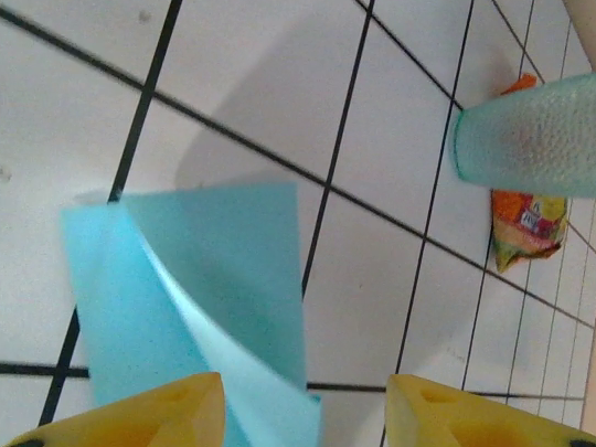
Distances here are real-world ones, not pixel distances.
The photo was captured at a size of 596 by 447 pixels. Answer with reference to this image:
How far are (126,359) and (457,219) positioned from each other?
0.814 ft

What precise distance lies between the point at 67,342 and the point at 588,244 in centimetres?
63.1

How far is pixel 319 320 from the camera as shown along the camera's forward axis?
0.733 ft

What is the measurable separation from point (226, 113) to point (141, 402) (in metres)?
0.130

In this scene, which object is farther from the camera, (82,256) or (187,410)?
(82,256)

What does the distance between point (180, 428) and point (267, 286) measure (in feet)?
0.435

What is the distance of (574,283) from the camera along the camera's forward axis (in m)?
0.538

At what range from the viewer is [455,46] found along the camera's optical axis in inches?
11.99

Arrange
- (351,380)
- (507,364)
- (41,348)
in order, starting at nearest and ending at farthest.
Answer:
(41,348) → (351,380) → (507,364)

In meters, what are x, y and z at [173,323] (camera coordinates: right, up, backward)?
(-0.048, -0.039, -0.166)

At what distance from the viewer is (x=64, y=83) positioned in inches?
5.43

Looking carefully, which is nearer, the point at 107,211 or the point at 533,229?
the point at 107,211

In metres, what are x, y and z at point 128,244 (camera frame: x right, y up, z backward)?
(-0.060, -0.007, -0.154)

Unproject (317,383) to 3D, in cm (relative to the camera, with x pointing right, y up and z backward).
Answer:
(1.0, -8.3, -22.4)

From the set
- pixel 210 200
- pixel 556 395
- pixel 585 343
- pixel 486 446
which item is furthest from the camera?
pixel 585 343

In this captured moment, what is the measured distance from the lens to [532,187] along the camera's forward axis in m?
0.275

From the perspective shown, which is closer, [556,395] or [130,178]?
[130,178]

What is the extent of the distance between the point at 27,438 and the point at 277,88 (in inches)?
6.53

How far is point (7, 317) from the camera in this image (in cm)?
12.9

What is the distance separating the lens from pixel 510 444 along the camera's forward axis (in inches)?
2.64

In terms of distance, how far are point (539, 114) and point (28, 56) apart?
0.843 feet

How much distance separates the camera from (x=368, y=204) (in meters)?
0.247

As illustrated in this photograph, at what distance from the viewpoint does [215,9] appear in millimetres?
175
